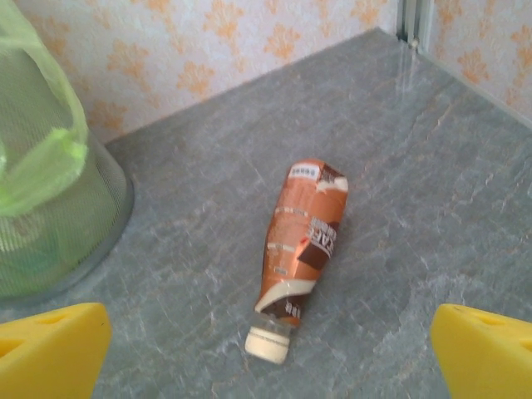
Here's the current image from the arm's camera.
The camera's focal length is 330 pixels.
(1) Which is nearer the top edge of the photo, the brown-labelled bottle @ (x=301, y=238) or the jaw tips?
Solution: the brown-labelled bottle @ (x=301, y=238)
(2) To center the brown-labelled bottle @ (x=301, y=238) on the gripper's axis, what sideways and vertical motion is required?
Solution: right 2.5 cm and down 6.8 cm
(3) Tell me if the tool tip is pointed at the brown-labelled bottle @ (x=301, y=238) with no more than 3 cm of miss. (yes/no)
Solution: no
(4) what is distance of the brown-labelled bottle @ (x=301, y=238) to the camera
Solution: 25.5 cm
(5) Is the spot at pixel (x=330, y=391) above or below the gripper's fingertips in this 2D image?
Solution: below
